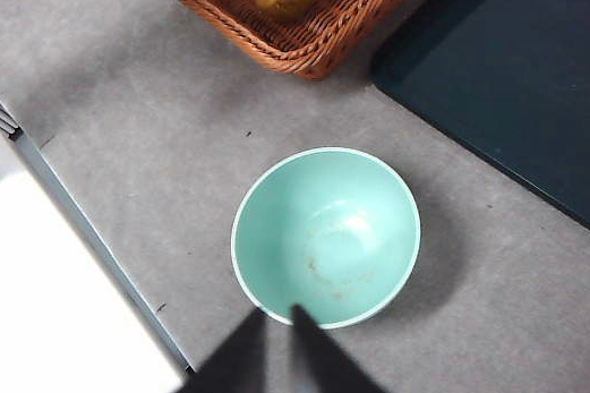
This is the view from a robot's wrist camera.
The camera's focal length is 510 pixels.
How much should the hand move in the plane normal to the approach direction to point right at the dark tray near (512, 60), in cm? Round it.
18 cm right, 3 cm up
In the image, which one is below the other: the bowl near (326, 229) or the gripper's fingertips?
the gripper's fingertips
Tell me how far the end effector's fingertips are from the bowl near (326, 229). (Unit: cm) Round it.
25 cm
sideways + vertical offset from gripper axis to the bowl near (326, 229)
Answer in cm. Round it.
4 cm right, 8 cm down
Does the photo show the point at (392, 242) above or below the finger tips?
above
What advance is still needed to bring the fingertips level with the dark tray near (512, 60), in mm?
289 mm
